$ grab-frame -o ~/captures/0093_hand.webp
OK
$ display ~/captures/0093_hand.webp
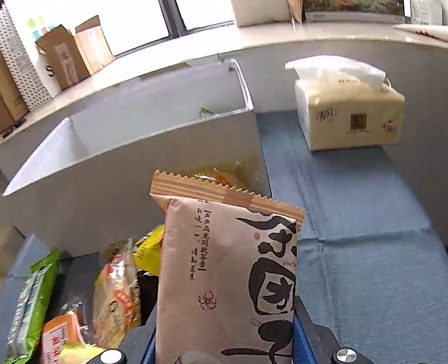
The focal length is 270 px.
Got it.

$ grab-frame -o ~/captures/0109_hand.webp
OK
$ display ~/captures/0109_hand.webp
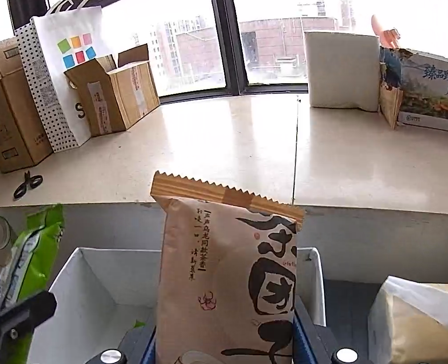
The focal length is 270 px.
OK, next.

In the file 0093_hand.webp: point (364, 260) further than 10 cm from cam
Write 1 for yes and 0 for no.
1
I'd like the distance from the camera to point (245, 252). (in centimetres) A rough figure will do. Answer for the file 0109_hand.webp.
around 9 cm
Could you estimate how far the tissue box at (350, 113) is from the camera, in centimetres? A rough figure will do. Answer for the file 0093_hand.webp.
around 31 cm
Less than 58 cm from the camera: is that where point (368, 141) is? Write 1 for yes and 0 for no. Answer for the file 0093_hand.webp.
1
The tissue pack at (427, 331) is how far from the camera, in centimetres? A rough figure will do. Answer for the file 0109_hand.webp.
around 17 cm
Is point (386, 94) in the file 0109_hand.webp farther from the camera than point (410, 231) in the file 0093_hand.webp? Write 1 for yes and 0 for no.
1
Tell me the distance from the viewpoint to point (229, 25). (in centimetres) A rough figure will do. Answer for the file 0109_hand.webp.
around 70 cm
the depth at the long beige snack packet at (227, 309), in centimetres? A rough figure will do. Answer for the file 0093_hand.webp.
around 8 cm
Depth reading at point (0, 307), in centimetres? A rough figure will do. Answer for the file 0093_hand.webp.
around 26 cm
